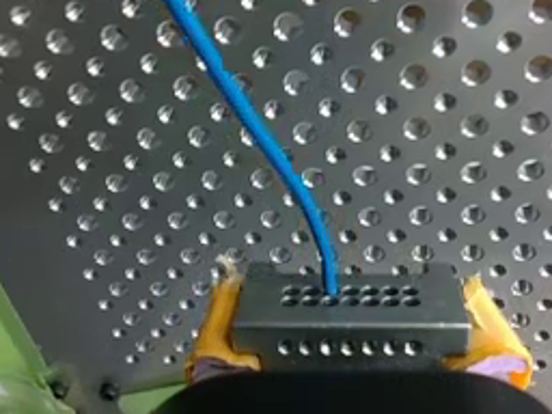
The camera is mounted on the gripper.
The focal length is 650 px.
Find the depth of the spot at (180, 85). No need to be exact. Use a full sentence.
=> The spot at (180, 85) appears at a camera distance of 0.24 m.
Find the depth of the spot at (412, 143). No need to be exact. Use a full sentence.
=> The spot at (412, 143) appears at a camera distance of 0.23 m.
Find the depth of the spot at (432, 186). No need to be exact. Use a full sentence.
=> The spot at (432, 186) appears at a camera distance of 0.24 m.
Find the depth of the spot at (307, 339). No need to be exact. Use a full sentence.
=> The spot at (307, 339) appears at a camera distance of 0.11 m.
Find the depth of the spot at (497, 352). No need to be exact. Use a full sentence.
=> The spot at (497, 352) appears at a camera distance of 0.11 m.
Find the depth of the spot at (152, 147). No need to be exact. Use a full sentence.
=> The spot at (152, 147) appears at a camera distance of 0.25 m.
